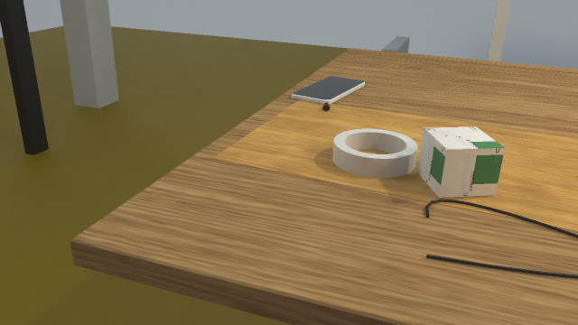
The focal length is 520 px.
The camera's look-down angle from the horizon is 23 degrees.
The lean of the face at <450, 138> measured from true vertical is 90 degrees.
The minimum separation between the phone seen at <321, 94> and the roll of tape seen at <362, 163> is 18.6 centimetres.
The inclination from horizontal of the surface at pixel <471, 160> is 90 degrees.
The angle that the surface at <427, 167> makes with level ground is 90 degrees.
